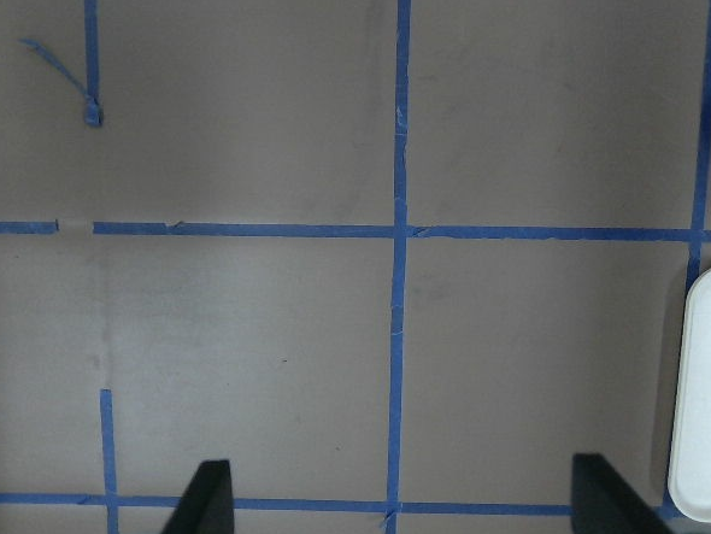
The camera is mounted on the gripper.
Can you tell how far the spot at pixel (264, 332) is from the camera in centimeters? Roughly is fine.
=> 47cm
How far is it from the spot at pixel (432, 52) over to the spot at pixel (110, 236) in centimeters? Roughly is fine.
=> 30cm
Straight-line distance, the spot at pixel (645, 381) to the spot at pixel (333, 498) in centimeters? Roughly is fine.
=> 28cm
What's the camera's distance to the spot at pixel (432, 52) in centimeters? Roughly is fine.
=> 44cm
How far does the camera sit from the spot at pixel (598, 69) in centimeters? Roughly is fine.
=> 43cm
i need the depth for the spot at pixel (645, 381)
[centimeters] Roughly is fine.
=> 47cm
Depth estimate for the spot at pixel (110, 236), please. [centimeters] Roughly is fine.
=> 46cm
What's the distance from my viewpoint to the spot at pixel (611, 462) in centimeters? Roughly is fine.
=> 48cm
